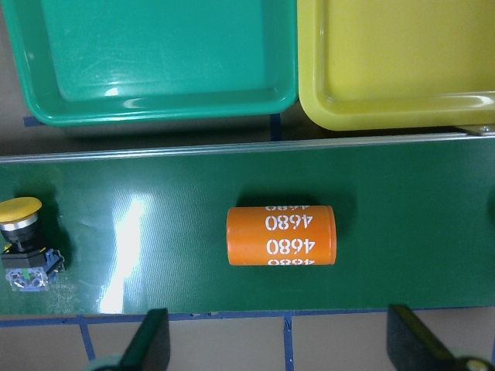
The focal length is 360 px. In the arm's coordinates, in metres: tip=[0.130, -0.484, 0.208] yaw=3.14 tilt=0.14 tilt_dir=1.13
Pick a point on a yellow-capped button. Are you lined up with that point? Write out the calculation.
Yellow-capped button: at (18, 209)
Spot straight below the gripper: (274, 227)
Gap right in the picture ≈ -0.203 m
Gap up in the picture ≈ 0.013 m
Picture right, in the arm's axes = (cos(yaw), sin(yaw)) = (cos(3.14), sin(3.14)) = (-1.000, 0.002)
Picture up, in the arm's axes = (-sin(yaw), cos(yaw)) = (-0.002, -1.000)
Move = gap right * picture right + gap up * picture up = -0.203 * (-1.000, 0.002) + 0.013 * (-0.002, -1.000) = (0.203, -0.013) m
Goal = tip + move = (0.130, -0.484) + (0.203, -0.013) = (0.333, -0.497) m
Distance to move = sqrt(0.203^2 + (-0.013)^2) = 0.203 m
Lined up (within 0.02 m)? 0.203 >= 0.02, so no
